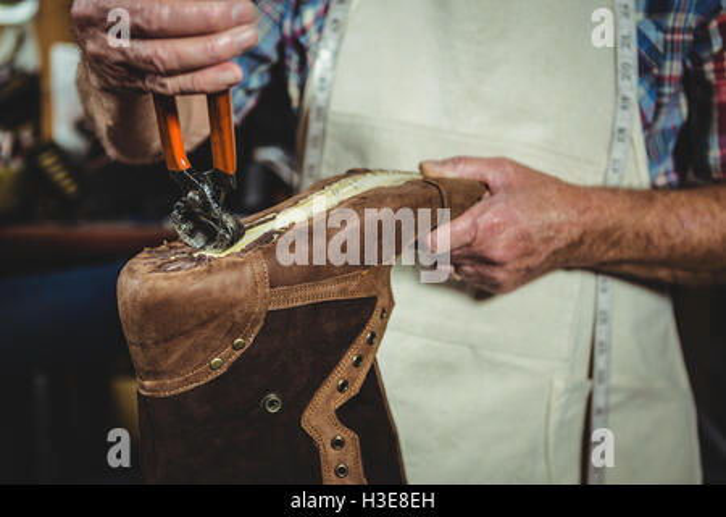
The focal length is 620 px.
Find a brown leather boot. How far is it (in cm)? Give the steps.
Pixel: (273, 346)
Edge pixels: (157, 482), (415, 175)
Apparent size = sqrt((415 - 157)^2 + (482 - 175)^2) = 401 px
Real size: about 30.0 cm
Depth = focal length * real size / apparent size = 620 * 30.0 / 401 = 46.4 cm
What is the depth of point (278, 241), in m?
0.443
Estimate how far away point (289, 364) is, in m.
0.471
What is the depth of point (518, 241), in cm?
57.3
